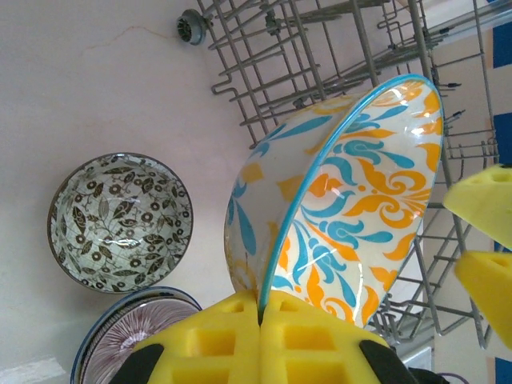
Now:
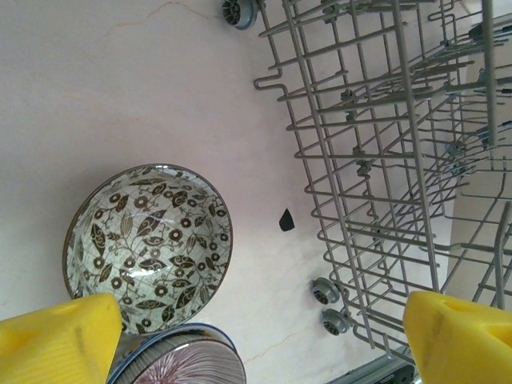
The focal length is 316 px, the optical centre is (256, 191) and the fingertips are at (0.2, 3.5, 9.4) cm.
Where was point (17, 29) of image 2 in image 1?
[5, 55]
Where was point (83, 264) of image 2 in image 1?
[66, 238]
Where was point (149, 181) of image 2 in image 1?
[119, 170]
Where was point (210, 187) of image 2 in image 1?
[169, 172]
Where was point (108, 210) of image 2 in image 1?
[86, 196]
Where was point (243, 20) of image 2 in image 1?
[195, 37]
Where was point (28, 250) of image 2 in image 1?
[20, 227]
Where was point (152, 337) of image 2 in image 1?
[125, 296]
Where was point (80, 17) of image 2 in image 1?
[56, 43]
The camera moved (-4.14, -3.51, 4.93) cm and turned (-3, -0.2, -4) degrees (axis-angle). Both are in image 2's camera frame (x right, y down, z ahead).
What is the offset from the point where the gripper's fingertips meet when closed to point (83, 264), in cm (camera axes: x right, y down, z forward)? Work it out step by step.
Same point in image 1: (66, 238)
Lens distortion: small
With the camera's turn undone = (66, 238) rotated by (3, 0.2, 4) degrees = (66, 208)
Disparity in y = 208 - 264 = -56 px
Pixels from centre = 208 - 191 = 17 px
Depth = (focal length * move down - pixels from centre * move ahead) / disparity = (316 * (-3.51) - 17 * 4.93) / (-56) = (-1109.16 - 83.81) / (-56) = -1192.97 / (-56) = 21.3 cm
Right of the camera = (x - centre x) * depth / focal length = (83 - 256) * 21.3 / 316 = -11.7 cm
Down from the camera = (y - centre y) * depth / focal length = (264 - 191) * 21.3 / 316 = 4.9 cm
From the fingertips = (right, down, depth) - fingertips = (-11.7, 4.9, 21.3) - (0.2, 3.5, 9.4) = (-11.9, 1.4, 11.9) cm
Would the fingertips close on that exact spot? no
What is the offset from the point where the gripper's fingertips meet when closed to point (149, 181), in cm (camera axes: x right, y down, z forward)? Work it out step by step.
Same point in image 1: (119, 170)
Lens distortion: small
With the camera's turn undone = (119, 170) rotated by (3, 0.2, 4) degrees = (122, 144)
Disparity in y = 144 - 181 = -37 px
Pixels from centre = 144 - 191 = -47 px
Depth = (focal length * move down - pixels from centre * move ahead) / disparity = (316 * (-3.51) - (-47) * 4.93) / (-37) = (-1109.16 - (-231.71)) / (-37) = -877.45 / (-37) = 23.7 cm
Right of the camera = (x - centre x) * depth / focal length = (149 - 256) * 23.7 / 316 = -8.0 cm
Down from the camera = (y - centre y) * depth / focal length = (181 - 191) * 23.7 / 316 = -0.8 cm
From the fingertips = (right, down, depth) - fingertips = (-8.0, -0.8, 23.7) - (0.2, 3.5, 9.4) = (-8.2, -4.3, 14.3) cm
Would the fingertips close on that exact spot? no
